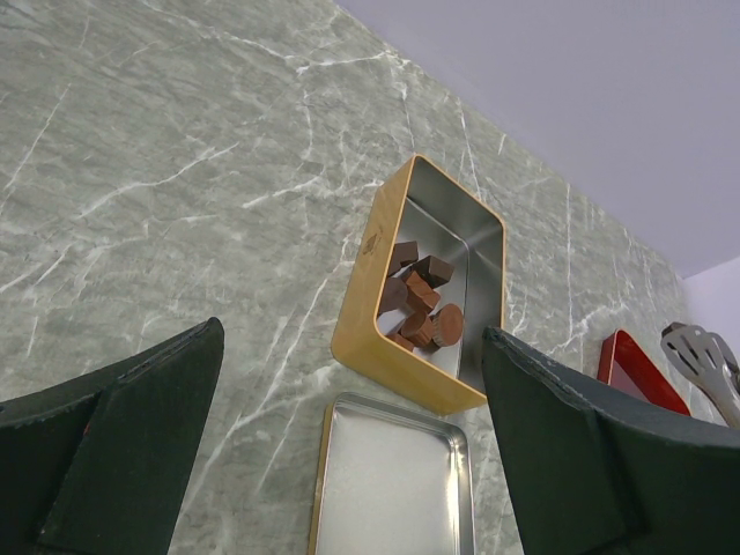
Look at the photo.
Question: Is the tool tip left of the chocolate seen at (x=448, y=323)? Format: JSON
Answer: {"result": true}

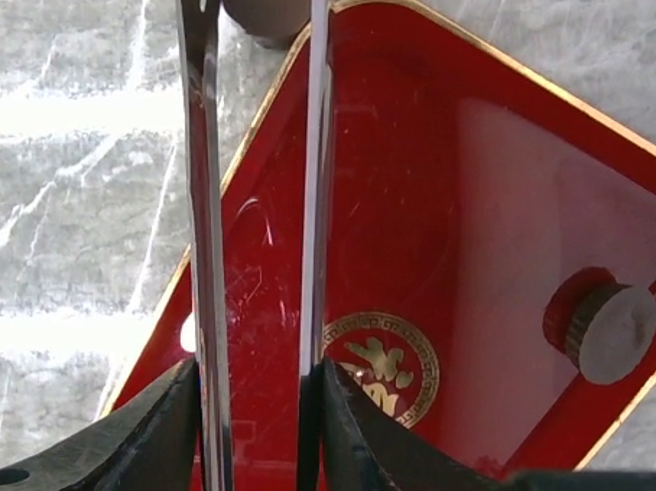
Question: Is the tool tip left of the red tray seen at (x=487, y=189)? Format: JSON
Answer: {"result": true}

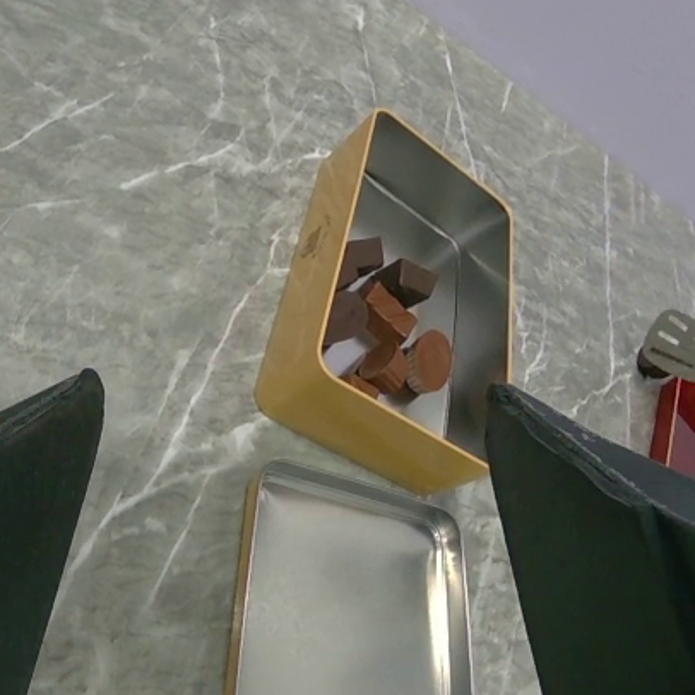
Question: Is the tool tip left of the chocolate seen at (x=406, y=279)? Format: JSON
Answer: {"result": true}

